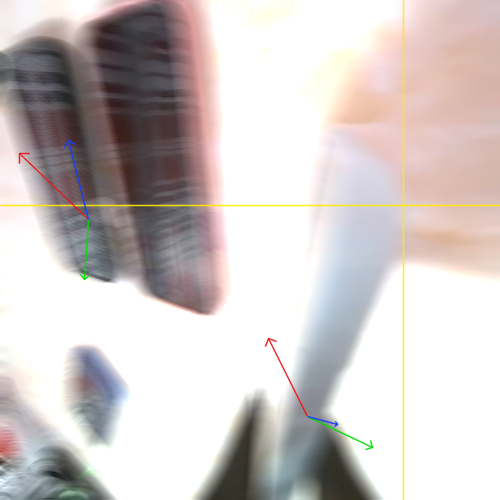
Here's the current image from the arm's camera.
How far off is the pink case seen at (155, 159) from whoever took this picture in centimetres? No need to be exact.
15
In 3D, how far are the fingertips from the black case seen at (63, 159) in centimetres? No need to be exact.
20
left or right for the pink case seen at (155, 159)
left
